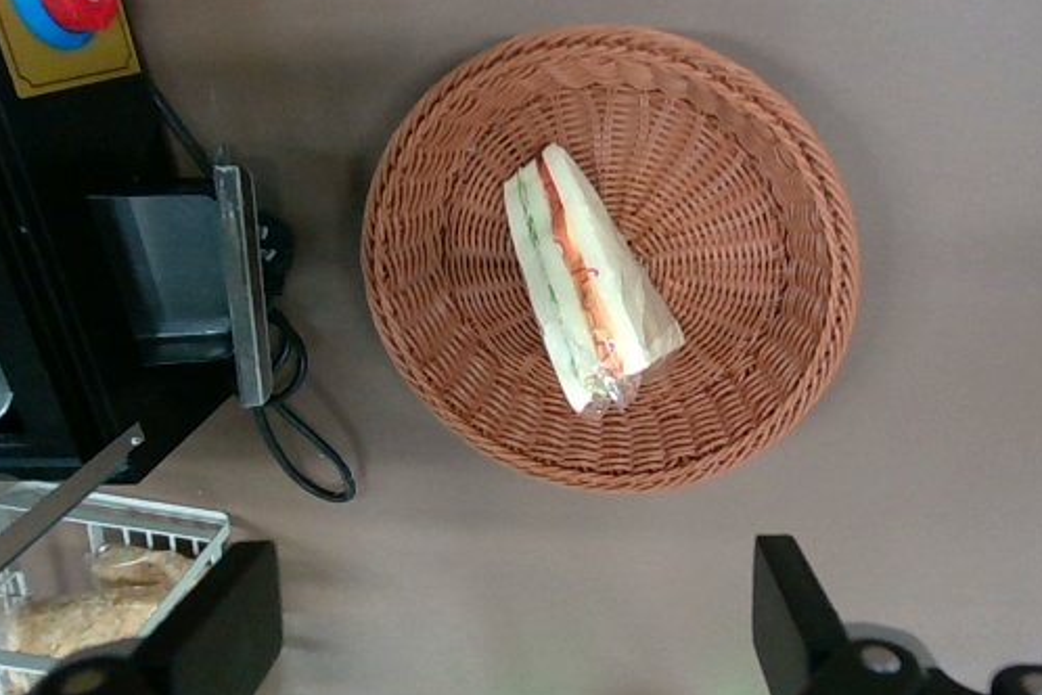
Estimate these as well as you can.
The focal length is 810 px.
Which side of the image would the basket located at column 762, row 187 move toward on its way to the sandwich, the left or the right?
Answer: left
Is the basket located at column 762, row 187 narrow enough to grasp if the fingers open to 50 cm? Write 1 for yes and 0 for no.
Answer: 1
